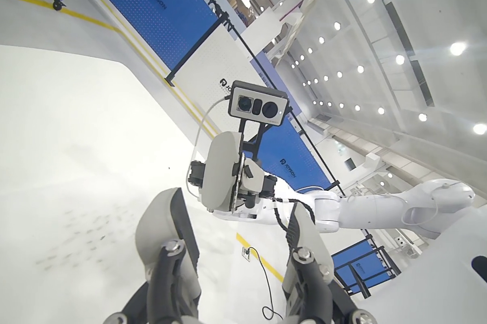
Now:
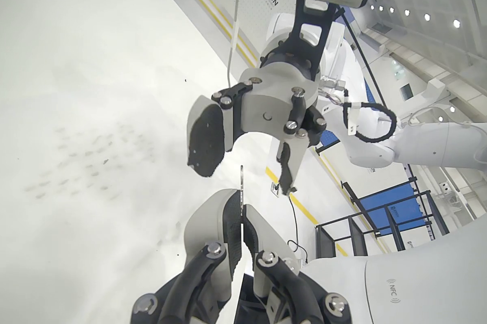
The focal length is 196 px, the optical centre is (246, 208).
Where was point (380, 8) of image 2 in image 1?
[320, 103]
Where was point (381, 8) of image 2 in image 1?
[321, 103]
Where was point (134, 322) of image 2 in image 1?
on the gripper
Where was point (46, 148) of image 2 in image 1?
[56, 227]
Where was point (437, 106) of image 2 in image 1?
[377, 174]
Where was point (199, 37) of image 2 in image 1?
[180, 134]
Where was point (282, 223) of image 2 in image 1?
[256, 289]
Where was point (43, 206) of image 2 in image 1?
[49, 277]
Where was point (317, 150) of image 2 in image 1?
hidden
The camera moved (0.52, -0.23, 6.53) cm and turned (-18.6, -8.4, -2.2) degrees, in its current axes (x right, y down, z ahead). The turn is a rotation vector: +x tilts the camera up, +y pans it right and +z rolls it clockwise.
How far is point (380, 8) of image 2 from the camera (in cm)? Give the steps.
Match in image 1: (320, 103)
Lens distortion: too large to triangulate
Depth by eye: about 424.8 cm
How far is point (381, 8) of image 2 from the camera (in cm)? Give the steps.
Match in image 1: (321, 103)
Lens distortion: too large to triangulate
Depth by eye: about 424.4 cm
